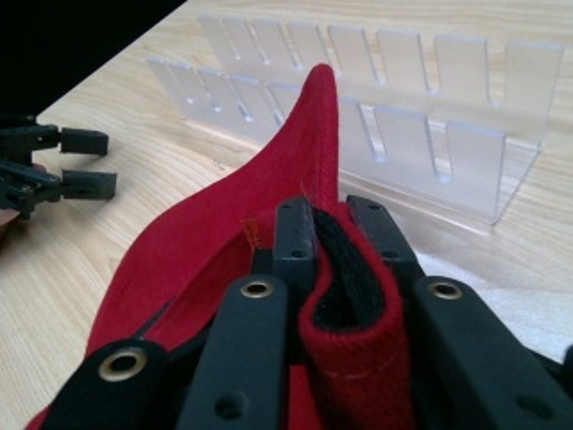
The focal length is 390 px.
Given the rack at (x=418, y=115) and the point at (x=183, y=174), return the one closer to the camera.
The rack at (x=418, y=115)
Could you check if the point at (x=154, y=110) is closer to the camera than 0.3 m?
Nope
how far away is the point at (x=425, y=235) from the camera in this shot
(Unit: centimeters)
21.7 cm
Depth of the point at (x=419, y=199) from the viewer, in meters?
0.232 m
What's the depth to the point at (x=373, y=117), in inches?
8.2 in
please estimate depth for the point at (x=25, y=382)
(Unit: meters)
0.247 m
